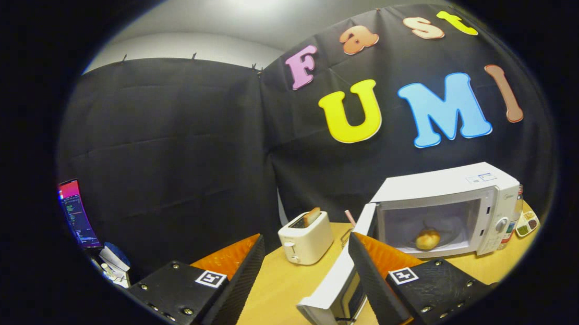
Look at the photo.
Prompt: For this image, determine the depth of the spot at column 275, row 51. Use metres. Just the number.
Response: 1.825

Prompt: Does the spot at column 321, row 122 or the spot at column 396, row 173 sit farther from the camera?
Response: spot at column 321, row 122

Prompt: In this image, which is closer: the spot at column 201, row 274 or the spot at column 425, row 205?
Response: spot at column 201, row 274

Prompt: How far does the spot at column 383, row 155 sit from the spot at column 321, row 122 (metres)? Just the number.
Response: 0.368

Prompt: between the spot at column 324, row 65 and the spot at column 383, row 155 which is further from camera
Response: spot at column 324, row 65

